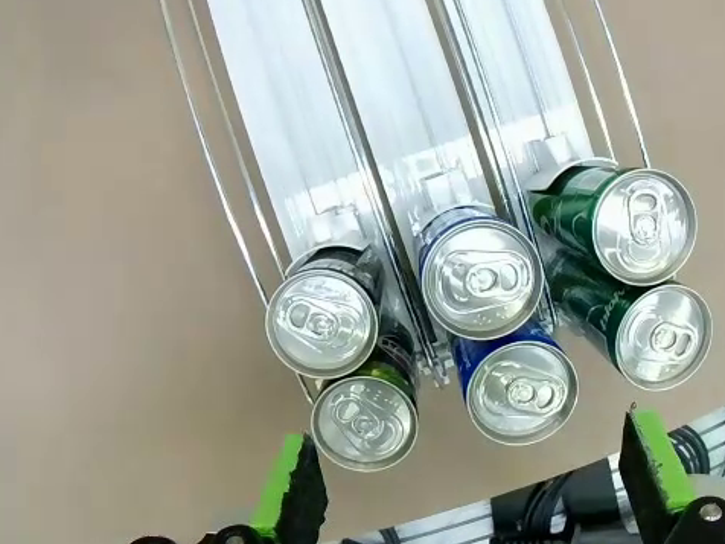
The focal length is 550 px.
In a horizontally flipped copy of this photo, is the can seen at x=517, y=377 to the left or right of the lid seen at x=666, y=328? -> right
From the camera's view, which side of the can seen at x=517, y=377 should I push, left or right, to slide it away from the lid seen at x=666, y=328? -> right
